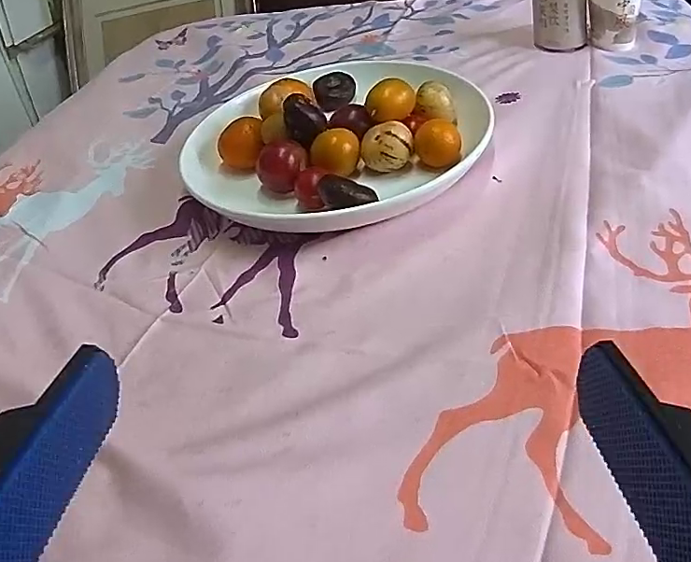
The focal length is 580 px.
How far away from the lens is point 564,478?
23.1 cm

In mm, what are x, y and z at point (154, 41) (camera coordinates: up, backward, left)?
(389, -859, 321)

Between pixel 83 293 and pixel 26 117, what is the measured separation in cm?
143.6

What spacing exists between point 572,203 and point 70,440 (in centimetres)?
36.1

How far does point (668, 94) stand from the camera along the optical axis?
1.485 feet

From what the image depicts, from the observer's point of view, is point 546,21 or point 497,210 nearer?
point 497,210

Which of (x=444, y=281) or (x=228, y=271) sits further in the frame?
(x=228, y=271)

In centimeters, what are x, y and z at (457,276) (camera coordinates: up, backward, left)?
(0.2, -34.8, -6.8)

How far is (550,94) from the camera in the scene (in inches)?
19.89

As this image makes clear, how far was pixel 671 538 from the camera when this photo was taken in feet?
0.235

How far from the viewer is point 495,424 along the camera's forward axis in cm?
26.2

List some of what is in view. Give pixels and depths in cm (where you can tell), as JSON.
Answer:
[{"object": "drink can", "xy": [558, 9], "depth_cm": 55.4}, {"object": "white plate", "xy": [207, 171]}, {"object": "paper cup", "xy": [613, 9], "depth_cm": 52.6}]

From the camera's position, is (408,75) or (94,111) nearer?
(408,75)

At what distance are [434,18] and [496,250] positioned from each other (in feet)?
1.592

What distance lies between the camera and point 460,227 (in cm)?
38.4

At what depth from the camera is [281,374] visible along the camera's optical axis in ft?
1.027

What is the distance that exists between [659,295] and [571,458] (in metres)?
0.125

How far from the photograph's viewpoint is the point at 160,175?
0.500 m
